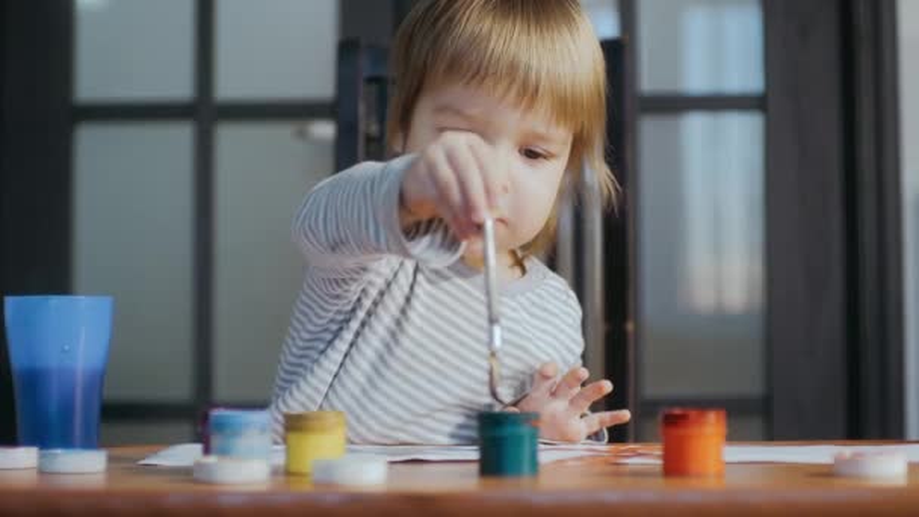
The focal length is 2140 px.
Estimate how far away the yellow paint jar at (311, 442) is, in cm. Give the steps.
Edges: (310, 411), (310, 475)
True size ~ 3.6 cm
Size in pixels = 475 - 411 = 64 px
Distance = focal length * true size / size in pixels = 2140 * 3.6 / 64 = 120.4 cm
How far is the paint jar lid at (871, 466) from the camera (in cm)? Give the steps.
Edges: (833, 464), (908, 464)
True size ~ 4.1 cm
Size in pixels = 908 - 833 = 75 px
Distance = focal length * true size / size in pixels = 2140 * 4.1 / 75 = 117.0 cm
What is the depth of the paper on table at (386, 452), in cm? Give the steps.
Edges: (150, 455), (605, 449)
True size ~ 28.0 cm
Size in pixels = sqrt((605 - 150)**2 + (455 - 449)**2) = 455 px
Distance = focal length * true size / size in pixels = 2140 * 28.0 / 455 = 131.7 cm
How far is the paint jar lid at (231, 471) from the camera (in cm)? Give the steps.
Edges: (192, 468), (270, 474)
True size ~ 4.1 cm
Size in pixels = sqrt((270 - 192)**2 + (474 - 468)**2) = 78 px
Distance = focal length * true size / size in pixels = 2140 * 4.1 / 78 = 112.5 cm
